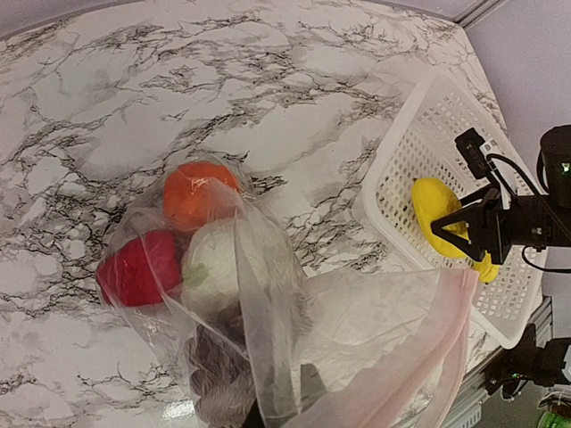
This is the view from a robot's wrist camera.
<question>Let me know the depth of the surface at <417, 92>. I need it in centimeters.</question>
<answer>about 31.0 cm</answer>
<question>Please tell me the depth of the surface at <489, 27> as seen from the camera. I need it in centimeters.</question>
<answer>about 51.7 cm</answer>
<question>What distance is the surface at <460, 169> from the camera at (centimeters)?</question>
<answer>about 44.3 cm</answer>
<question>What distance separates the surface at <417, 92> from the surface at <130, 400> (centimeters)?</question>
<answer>about 48.6 cm</answer>
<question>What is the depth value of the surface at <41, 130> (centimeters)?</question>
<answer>about 26.8 cm</answer>
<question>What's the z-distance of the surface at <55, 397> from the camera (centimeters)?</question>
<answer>about 23.5 cm</answer>
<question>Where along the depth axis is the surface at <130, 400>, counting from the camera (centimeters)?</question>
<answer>about 26.6 cm</answer>
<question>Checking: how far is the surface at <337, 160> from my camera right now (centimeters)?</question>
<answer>about 38.3 cm</answer>
